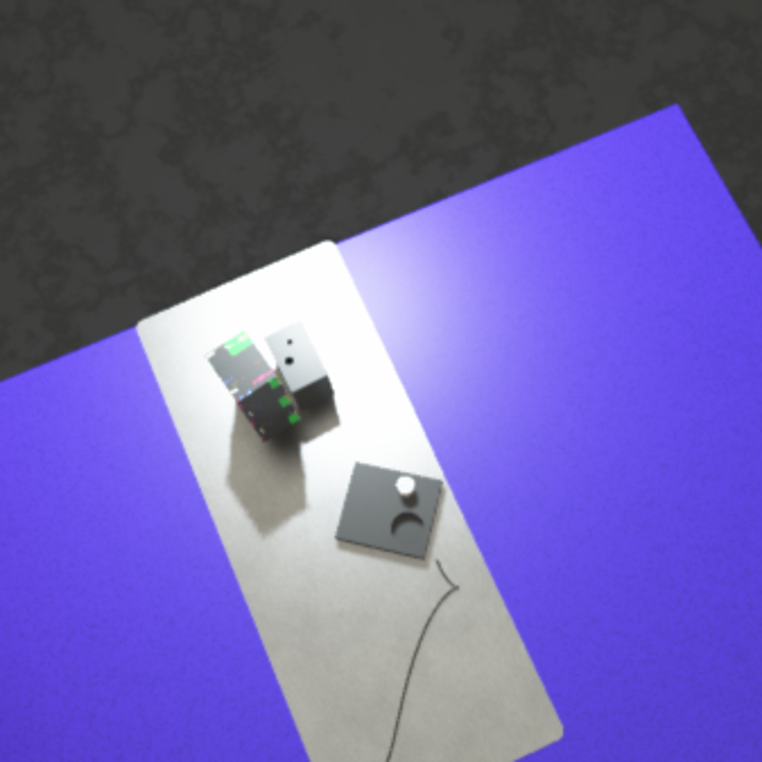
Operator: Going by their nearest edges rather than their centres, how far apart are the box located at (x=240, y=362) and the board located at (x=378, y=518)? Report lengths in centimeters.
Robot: 9 centimetres
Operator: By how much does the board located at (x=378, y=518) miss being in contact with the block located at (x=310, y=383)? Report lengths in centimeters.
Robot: 9 centimetres
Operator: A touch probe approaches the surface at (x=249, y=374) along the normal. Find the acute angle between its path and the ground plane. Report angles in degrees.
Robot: 89 degrees
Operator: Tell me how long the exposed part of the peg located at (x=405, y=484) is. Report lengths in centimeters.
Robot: 2 centimetres
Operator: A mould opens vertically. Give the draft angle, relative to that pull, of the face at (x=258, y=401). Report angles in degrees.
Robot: 1 degree
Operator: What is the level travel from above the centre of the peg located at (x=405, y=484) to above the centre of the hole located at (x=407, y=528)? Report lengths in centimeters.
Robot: 4 centimetres
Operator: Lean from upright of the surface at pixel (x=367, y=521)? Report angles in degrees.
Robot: 90 degrees
